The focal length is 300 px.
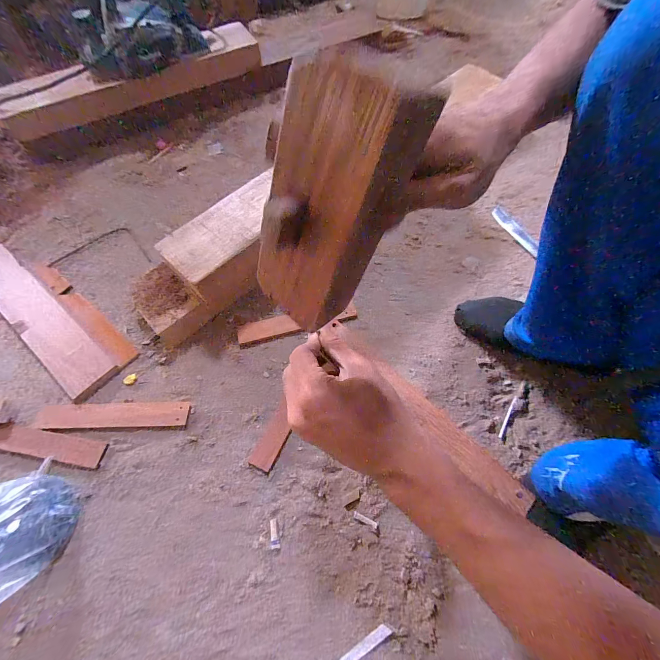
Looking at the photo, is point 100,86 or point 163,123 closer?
point 100,86

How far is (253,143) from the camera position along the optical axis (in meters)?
0.782

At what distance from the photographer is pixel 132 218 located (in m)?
0.684

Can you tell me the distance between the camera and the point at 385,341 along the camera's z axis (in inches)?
20.70

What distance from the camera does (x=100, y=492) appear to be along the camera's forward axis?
442 mm

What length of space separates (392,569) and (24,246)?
0.953 meters

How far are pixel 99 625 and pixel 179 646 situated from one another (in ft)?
0.364

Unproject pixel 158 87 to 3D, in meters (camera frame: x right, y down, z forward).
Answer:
(-0.434, -0.614, 0.746)

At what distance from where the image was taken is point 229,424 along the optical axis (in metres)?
0.471

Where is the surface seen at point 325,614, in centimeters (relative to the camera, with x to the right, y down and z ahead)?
(-0.6, 35.5, 36.8)

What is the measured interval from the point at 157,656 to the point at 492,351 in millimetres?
634

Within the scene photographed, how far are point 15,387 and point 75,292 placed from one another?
0.201m

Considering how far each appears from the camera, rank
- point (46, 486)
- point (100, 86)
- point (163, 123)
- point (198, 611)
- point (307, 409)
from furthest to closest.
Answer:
point (163, 123) → point (100, 86) → point (46, 486) → point (198, 611) → point (307, 409)

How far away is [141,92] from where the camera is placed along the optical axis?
29.22 inches

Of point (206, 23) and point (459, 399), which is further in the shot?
point (206, 23)

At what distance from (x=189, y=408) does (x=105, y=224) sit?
19.88 inches

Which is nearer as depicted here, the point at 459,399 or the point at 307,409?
the point at 307,409

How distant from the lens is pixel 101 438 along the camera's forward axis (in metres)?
0.466

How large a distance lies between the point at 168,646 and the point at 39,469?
12.10 inches

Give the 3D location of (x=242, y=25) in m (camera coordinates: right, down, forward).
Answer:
(-0.243, -0.851, 0.825)

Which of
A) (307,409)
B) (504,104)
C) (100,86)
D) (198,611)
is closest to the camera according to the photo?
(307,409)

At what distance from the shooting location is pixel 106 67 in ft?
2.247

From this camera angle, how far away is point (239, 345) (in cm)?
52.9
